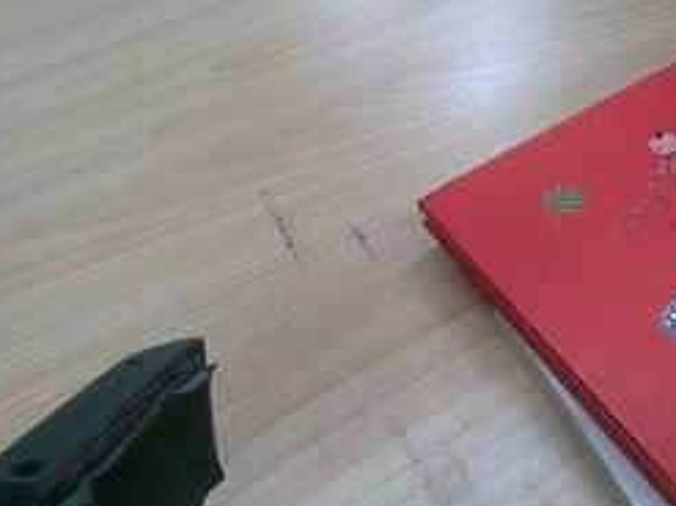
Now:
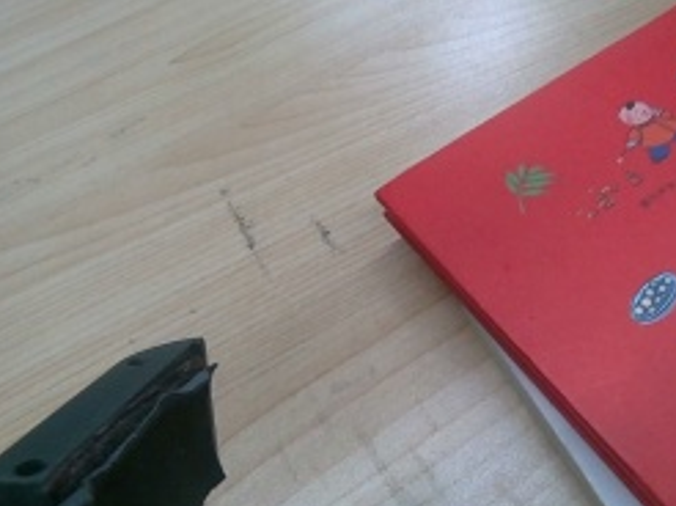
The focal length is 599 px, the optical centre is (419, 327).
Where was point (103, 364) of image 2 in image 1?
[142, 349]
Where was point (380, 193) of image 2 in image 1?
[422, 202]
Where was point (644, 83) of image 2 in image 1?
[672, 117]
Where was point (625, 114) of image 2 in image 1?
[654, 143]
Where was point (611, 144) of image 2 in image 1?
[642, 170]
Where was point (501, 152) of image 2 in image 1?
[539, 171]
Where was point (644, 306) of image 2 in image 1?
[672, 320]
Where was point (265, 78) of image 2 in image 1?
[304, 89]
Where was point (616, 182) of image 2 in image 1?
[647, 205]
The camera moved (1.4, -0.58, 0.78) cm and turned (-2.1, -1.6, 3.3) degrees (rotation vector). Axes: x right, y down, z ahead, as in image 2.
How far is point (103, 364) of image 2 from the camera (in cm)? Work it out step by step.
In image 1: (142, 349)
Lens distortion: small
Without the rotation = (142, 349) rotated by (2.1, 1.6, -3.3) degrees = (163, 342)
Parallax in x = 163 - 103 = 60 px
Pixels from centre = 163 - 419 = -256 px
Depth = (focal length × move right - pixels from centre × move ahead) / parallax = (599 × 1.4 - (-256) × 0.78) / 60 = (838.6 - (-199.68)) / 60 = 1038.28 / 60 = 17.3 cm
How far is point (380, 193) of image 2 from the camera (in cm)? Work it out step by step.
In image 1: (422, 202)
Lens distortion: small
Without the rotation = (422, 202) rotated by (2.1, 1.6, -3.3) degrees = (431, 178)
Parallax in x = 431 - 380 = 51 px
Pixels from centre = 431 - 419 = 12 px
Depth = (focal length × move right - pixels from centre × move ahead) / parallax = (599 × 1.4 - 12 × 0.78) / 51 = (838.6 - 9.36) / 51 = 829.24 / 51 = 16.3 cm
